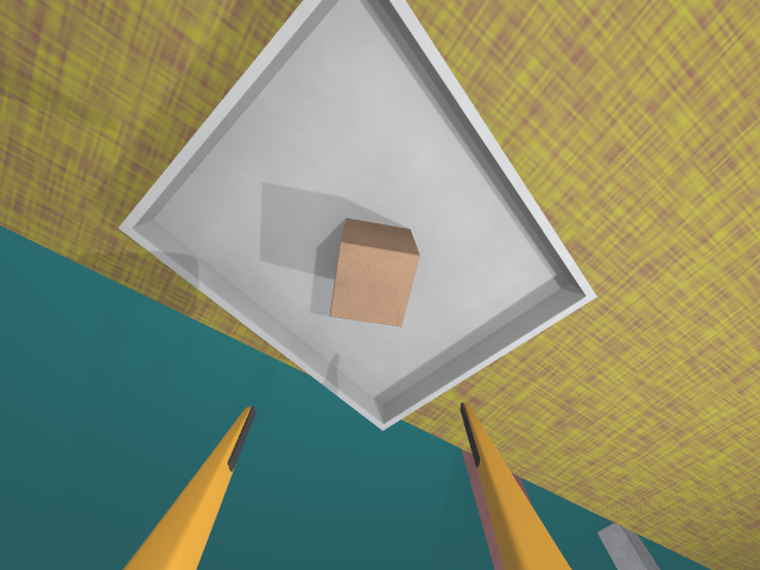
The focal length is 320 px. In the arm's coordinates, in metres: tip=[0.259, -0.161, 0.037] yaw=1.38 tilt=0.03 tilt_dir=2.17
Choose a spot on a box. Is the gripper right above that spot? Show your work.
Box: at (374, 272)
Where the gripper would land: (363, 282)
Offset right in the picture ≈ 0.008 m
Offset up in the picture ≈ 0.008 m
Picture right, in the arm's axes = (cos(yaw), sin(yaw)) = (cos(1.38), sin(1.38)) = (0.190, 0.982)
Picture up, in the arm's axes = (-sin(yaw), cos(yaw)) = (-0.982, 0.190)
Move = offset right · picture right + offset up · picture up = 0.008 · (0.190, 0.982) + 0.008 · (-0.982, 0.190) = (-0.006, 0.009) m
Goal = tip + move = (0.259, -0.161) + (-0.006, 0.009) = (0.253, -0.152) m
Distance to move = √((-0.006)² + 0.009²) = 0.011 m
Lined up (within 0.02 m)? 0.011 < 0.02, so yes
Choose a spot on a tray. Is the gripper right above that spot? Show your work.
Tray: at (367, 157)
Where the gripper would land: (363, 282)
Offset right in the picture ≈ 0.004 m
Offset up in the picture ≈ 0.078 m
Picture right, in the arm's axes = (cos(yaw), sin(yaw)) = (cos(1.38), sin(1.38)) = (0.190, 0.982)
Picture up, in the arm's axes = (-sin(yaw), cos(yaw)) = (-0.982, 0.190)
Move = offset right · picture right + offset up · picture up = 0.004 · (0.190, 0.982) + 0.078 · (-0.982, 0.190) = (-0.076, 0.019) m
Goal = tip + move = (0.259, -0.161) + (-0.076, 0.019) = (0.183, -0.142) m
Distance to move = √((-0.076)² + 0.019²) = 0.078 m
Lined up (within 0.02 m)? 0.078 ≥ 0.02, so no
